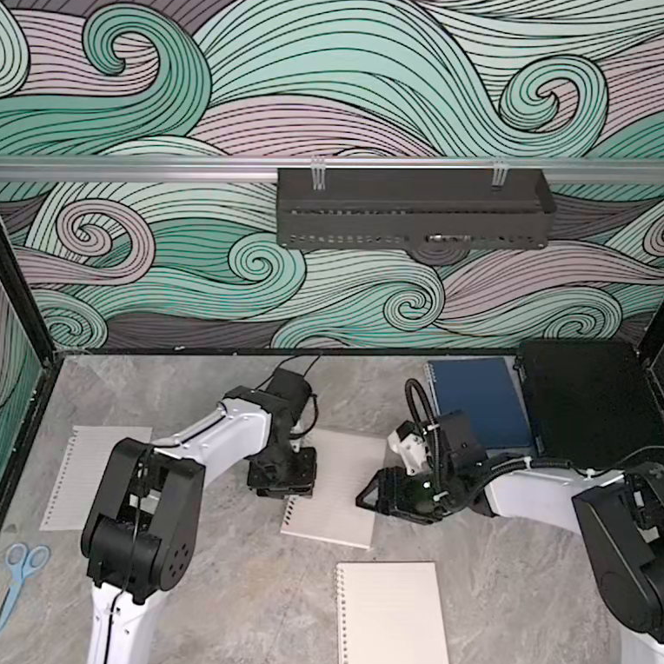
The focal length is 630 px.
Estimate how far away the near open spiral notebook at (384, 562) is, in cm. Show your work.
True span ≈ 14.3 cm
Endpoints: (336, 563), (432, 561)
Apparent span = sqrt((432 - 336)^2 + (563 - 561)^2) = 96 px
Depth = focal length * true span / apparent span = 630 * 14.3 / 96 = 93.8 cm
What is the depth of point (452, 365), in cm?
121.2
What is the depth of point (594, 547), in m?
0.558
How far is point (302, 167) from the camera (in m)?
0.946
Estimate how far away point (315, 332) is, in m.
1.240
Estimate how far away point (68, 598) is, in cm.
91.6
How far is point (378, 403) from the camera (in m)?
1.156
